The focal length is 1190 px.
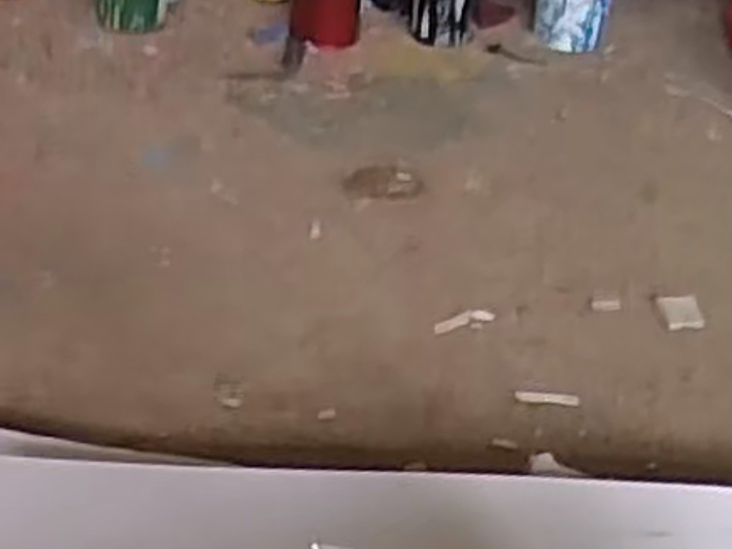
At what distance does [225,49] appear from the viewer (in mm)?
1722

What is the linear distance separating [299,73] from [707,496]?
3.137ft

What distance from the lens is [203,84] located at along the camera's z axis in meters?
1.624

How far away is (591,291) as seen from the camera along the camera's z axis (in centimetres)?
130.9

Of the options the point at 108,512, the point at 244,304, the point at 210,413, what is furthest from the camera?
the point at 244,304

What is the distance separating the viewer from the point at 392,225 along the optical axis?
1.383 m

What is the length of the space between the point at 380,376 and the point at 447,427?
91 millimetres

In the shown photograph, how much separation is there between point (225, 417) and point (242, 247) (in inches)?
10.08

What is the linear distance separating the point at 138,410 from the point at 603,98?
848 millimetres

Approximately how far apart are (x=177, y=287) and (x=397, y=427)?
0.939 feet

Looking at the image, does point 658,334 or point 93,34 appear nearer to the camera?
point 658,334

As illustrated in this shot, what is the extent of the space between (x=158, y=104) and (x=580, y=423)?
732 millimetres

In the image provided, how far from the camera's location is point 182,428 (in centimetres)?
109.9

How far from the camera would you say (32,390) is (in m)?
1.115

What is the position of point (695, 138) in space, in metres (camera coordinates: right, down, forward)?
(0.433, -0.178, 1.565)

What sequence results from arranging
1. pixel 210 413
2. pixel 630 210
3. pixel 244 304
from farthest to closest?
1. pixel 630 210
2. pixel 244 304
3. pixel 210 413

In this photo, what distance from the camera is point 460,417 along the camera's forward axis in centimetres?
113.9

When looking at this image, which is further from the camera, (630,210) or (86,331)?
(630,210)

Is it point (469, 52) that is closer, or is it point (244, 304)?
point (244, 304)

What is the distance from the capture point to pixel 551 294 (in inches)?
51.44

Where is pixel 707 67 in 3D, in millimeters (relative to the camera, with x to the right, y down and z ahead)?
(517, -312, 1804)

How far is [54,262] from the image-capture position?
4.135 feet

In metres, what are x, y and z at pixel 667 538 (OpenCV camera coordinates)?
(0.221, 0.193, 0.873)
